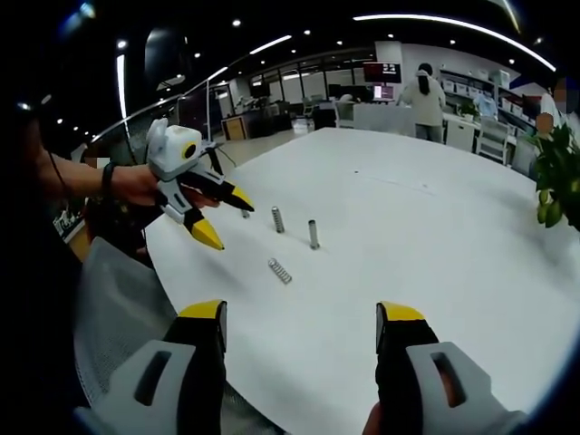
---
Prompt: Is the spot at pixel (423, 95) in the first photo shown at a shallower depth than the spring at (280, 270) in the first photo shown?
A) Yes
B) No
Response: B) No

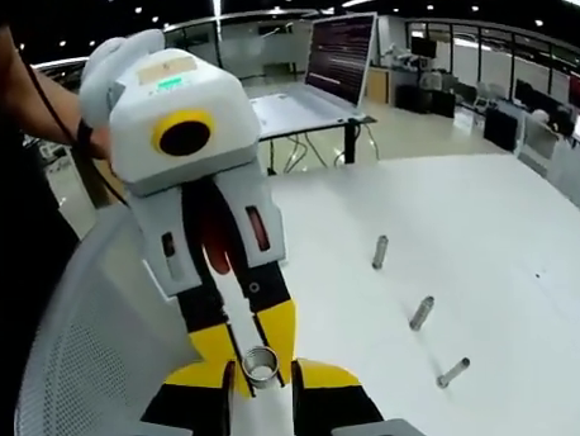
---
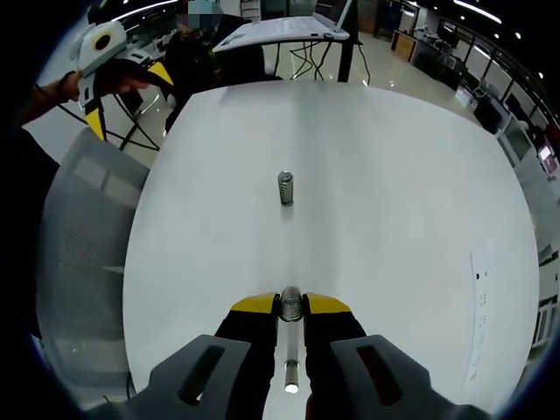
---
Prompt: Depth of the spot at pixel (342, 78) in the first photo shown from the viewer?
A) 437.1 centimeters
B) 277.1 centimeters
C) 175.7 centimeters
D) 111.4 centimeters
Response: A) 437.1 centimeters

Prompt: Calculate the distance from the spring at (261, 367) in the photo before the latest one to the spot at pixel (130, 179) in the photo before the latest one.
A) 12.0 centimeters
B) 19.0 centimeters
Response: A) 12.0 centimeters

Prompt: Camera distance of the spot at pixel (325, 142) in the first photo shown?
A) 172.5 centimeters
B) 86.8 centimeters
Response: B) 86.8 centimeters

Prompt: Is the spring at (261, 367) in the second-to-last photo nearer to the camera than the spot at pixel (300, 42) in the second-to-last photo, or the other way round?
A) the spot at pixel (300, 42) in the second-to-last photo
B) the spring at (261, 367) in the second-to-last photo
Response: B) the spring at (261, 367) in the second-to-last photo

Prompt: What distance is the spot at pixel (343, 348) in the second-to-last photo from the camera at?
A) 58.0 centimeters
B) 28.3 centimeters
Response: B) 28.3 centimeters

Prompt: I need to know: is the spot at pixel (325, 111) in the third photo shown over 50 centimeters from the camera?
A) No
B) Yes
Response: A) No

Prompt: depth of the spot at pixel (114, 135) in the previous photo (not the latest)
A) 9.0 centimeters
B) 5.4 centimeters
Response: A) 9.0 centimeters

